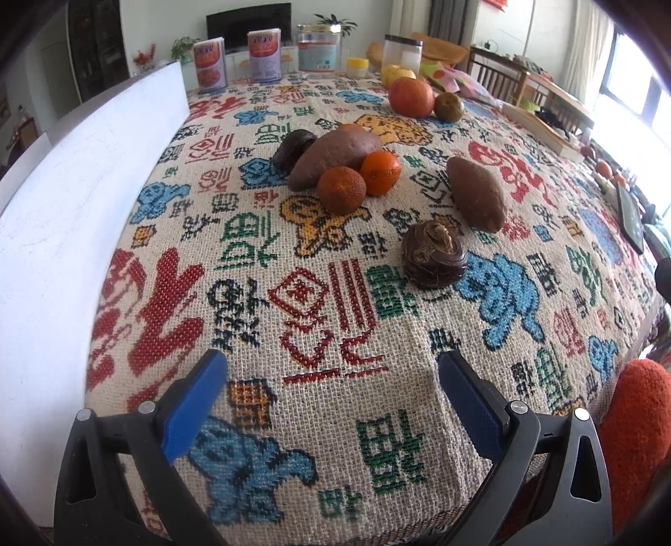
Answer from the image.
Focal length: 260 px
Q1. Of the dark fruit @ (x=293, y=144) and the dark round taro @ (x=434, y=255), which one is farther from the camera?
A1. The dark fruit

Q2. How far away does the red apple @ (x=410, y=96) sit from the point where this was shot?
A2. Around 26.8 centimetres

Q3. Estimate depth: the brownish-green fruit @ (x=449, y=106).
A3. Around 27.8 centimetres

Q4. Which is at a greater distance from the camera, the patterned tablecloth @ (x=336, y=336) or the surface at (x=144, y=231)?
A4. The surface at (x=144, y=231)

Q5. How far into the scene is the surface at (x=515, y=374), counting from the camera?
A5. Around 11.1 centimetres

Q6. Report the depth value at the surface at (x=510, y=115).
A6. Around 42.4 centimetres

